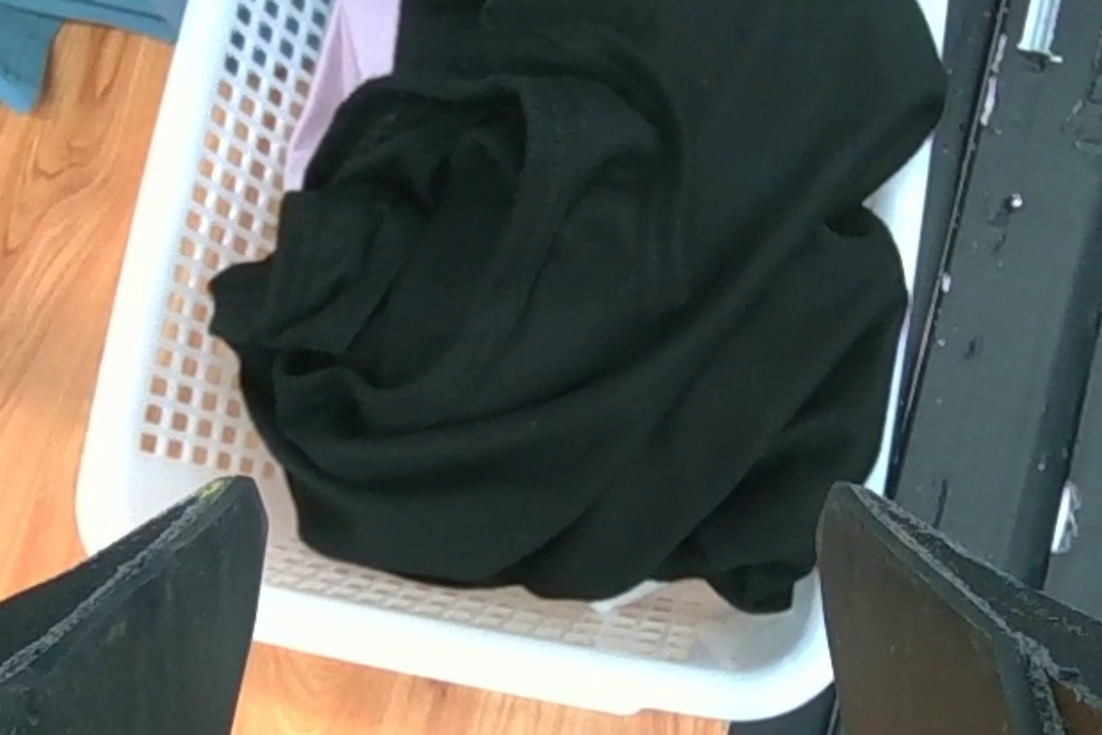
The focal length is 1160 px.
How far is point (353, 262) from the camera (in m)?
0.386
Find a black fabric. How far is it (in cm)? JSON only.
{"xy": [558, 328], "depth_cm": 33.5}
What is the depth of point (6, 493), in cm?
52.1
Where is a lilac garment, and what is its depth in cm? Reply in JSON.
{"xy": [360, 38], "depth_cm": 46.3}
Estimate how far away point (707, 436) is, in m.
0.344
